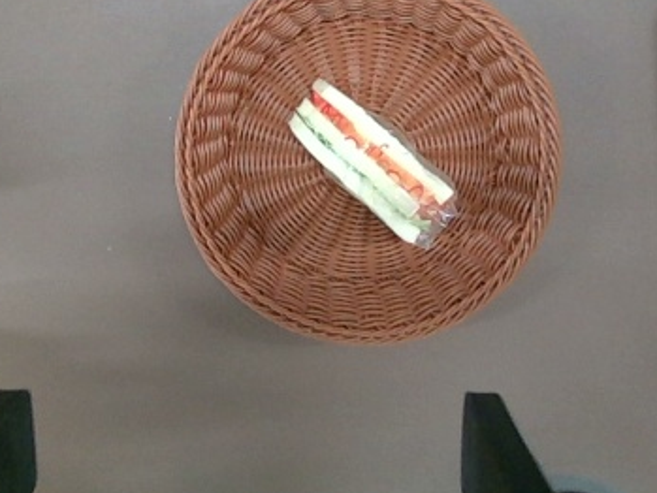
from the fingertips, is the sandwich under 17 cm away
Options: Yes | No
No
